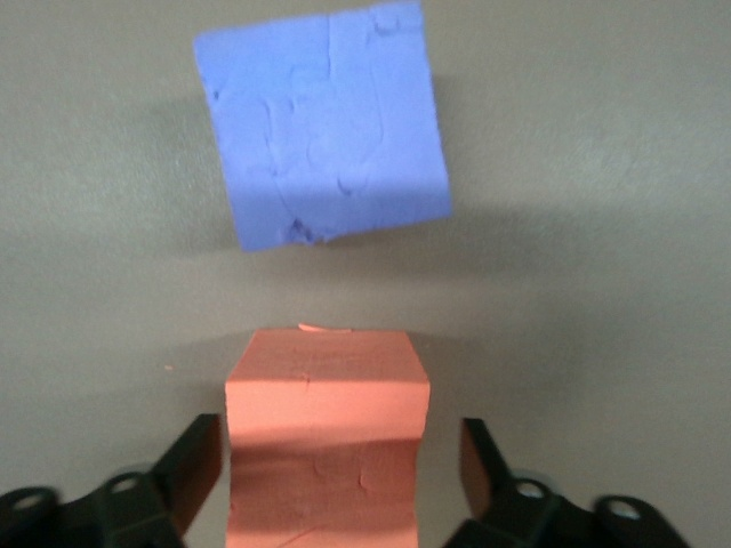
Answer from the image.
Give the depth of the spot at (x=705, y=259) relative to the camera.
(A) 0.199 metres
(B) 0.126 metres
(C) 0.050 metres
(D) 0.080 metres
(A)
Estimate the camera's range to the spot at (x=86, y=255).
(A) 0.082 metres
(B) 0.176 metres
(B)
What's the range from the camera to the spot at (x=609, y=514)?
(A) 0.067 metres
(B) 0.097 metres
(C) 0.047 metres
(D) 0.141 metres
(B)
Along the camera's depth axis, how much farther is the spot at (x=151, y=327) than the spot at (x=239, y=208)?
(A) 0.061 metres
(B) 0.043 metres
(A)
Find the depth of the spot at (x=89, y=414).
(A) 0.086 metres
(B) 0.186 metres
(B)
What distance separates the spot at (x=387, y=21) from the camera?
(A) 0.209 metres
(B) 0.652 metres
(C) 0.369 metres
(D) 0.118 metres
(D)
